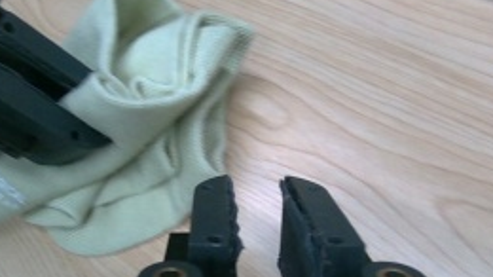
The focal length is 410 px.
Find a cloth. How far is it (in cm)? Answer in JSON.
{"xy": [162, 54], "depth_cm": 13.0}
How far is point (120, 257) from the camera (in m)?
0.135
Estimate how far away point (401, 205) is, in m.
0.123
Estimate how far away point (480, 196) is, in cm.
11.9
